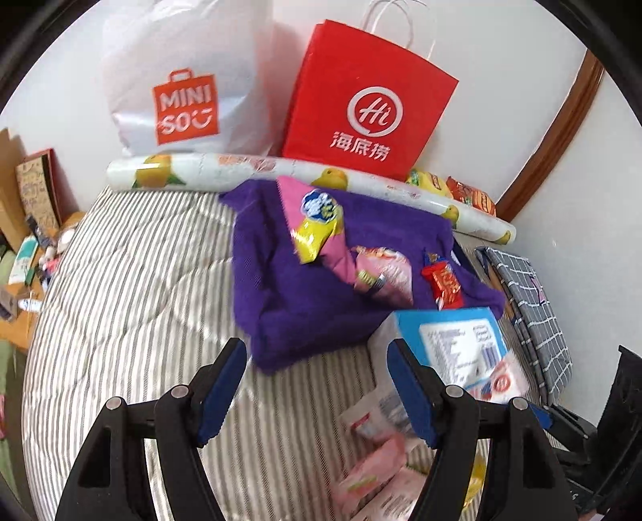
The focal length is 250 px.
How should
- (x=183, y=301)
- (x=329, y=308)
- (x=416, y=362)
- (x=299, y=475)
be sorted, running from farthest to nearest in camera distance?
(x=329, y=308) > (x=183, y=301) > (x=299, y=475) > (x=416, y=362)

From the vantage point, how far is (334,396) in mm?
196

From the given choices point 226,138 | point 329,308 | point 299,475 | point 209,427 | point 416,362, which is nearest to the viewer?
point 209,427

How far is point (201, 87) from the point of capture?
0.205 meters

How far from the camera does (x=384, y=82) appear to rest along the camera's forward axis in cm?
25.2

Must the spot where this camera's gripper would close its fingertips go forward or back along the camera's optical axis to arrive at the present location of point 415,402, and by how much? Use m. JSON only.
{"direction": "back", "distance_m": 0.055}

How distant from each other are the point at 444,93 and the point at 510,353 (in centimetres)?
36.7

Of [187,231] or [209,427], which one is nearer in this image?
[209,427]

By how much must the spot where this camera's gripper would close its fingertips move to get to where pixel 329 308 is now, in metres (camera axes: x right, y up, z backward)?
(0.013, 0.005, -0.116)

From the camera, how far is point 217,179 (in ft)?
0.932

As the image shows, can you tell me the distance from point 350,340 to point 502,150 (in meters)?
0.657

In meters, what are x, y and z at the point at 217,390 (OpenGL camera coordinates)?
(-0.036, -0.040, -0.077)

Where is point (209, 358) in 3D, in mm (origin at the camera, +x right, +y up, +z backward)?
(-90, -67, -186)

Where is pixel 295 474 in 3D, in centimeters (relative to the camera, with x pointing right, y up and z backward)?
(-1.6, -15.1, -14.5)

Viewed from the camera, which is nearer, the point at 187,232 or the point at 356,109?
the point at 187,232

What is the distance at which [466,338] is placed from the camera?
0.658ft

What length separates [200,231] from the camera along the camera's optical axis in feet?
0.872

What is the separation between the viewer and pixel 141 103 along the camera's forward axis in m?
0.196

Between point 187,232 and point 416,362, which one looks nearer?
point 416,362

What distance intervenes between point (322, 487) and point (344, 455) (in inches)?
1.33

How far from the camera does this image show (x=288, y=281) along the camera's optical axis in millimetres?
253

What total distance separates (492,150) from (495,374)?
612mm

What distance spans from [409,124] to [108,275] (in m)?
0.452

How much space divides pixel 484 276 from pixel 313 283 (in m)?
0.356

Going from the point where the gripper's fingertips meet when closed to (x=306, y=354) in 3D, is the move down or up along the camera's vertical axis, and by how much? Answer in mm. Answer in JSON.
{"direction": "down", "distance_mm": 32}

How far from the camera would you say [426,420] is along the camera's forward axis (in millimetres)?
66

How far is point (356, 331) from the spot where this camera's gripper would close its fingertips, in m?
0.090
